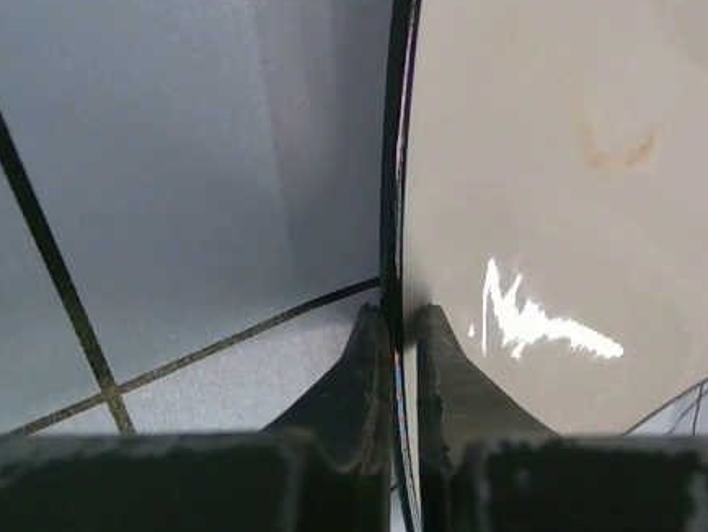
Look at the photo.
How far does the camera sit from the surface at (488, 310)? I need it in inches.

approx. 6.8 in

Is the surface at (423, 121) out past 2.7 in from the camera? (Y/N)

Y

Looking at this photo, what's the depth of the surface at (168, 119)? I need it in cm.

approx. 11.0 cm

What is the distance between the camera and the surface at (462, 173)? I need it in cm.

approx. 14.3 cm

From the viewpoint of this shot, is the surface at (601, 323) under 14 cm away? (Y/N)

N

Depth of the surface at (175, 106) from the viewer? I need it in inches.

approx. 4.3 in

